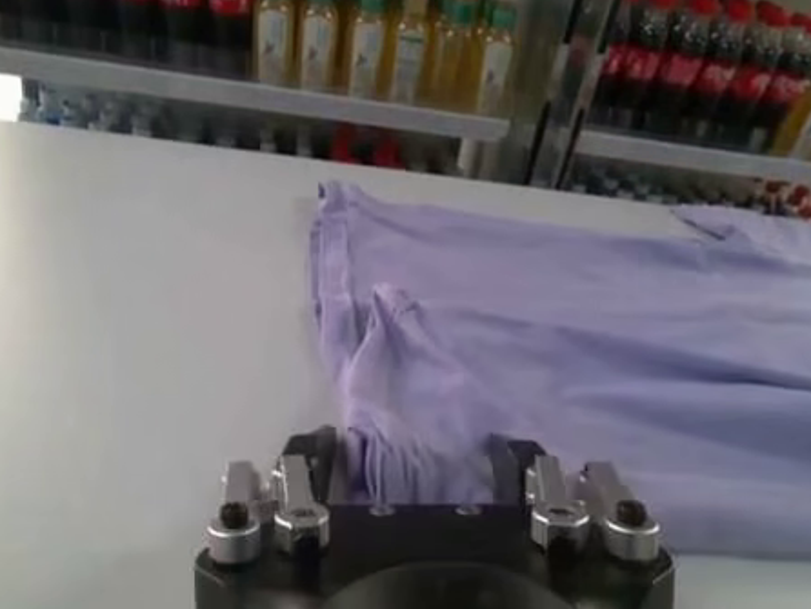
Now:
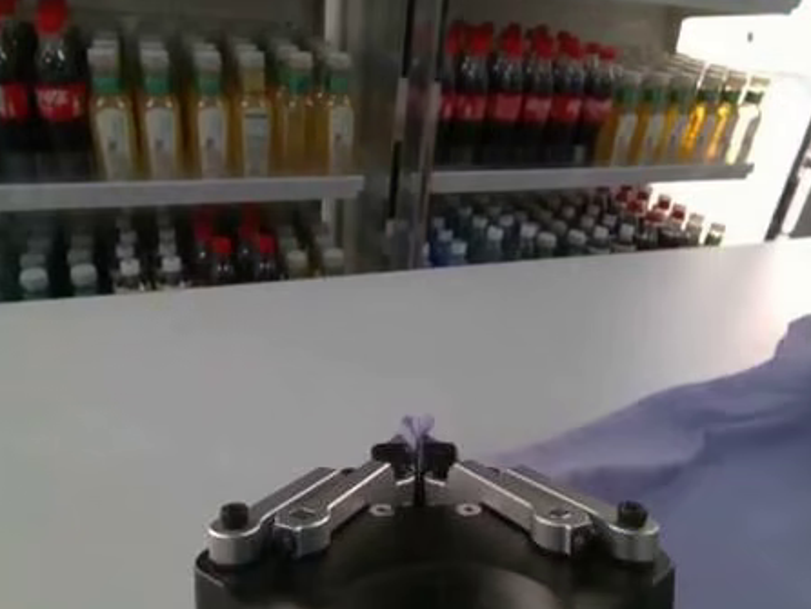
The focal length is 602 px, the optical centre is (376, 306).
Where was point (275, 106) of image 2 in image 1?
[433, 32]
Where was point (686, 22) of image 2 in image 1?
out of view
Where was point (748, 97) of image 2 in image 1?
out of view
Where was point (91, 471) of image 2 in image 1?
[185, 272]
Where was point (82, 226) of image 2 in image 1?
[228, 130]
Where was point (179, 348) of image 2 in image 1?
[291, 198]
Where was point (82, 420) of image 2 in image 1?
[188, 233]
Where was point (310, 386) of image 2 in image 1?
[413, 255]
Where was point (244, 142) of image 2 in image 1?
[395, 65]
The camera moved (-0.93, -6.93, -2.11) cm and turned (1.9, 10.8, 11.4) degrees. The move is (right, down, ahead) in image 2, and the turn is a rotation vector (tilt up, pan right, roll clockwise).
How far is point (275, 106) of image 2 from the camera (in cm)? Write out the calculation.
Match in image 1: (433, 32)
Lens distortion: small
Corrected for the turn = (433, 32) rotated by (-1.9, -10.8, -11.4) degrees = (267, 59)
Disparity in y = 59 - 106 = -47 px
Pixels from centre = 59 - 306 = -247 px
Depth = (focal length * move down - pixels from centre * move ahead) / disparity = (602 * (-6.93) - (-247) * (-2.11)) / (-47) = (-4171.86 - 521.17) / (-47) = -4693.03 / (-47) = 99.9 cm
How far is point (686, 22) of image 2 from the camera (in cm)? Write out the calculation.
Match in image 1: out of view, so can't triangulate
Depth: about 156.4 cm
